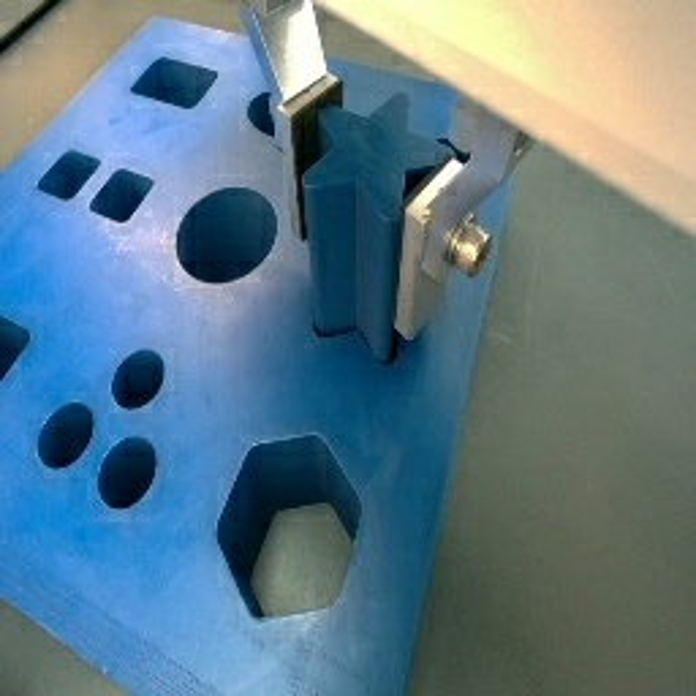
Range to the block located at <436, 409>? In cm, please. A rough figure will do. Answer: 14 centimeters
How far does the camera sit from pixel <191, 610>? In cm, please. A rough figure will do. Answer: 12 centimeters
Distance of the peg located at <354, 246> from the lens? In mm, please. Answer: 126 millimeters
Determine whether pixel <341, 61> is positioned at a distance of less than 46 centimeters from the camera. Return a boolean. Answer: True
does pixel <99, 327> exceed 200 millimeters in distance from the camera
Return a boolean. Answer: False
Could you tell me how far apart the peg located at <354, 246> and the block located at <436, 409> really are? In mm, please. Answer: 50 millimeters
